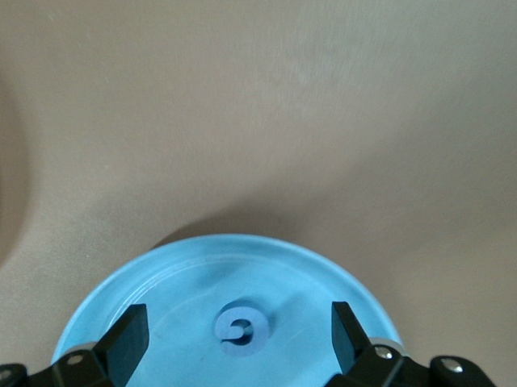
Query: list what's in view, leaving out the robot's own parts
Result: light blue round plate, small blue curled letter-like piece, beige-grey surface
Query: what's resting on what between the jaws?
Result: A small curled blue piece is resting on a light blue plate.
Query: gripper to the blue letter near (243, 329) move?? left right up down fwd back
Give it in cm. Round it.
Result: right by 0; down by 2; forward by 1
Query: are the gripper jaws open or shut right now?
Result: The jaws are open, with a wide gap between them.
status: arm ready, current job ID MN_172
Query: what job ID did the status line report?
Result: MN_172
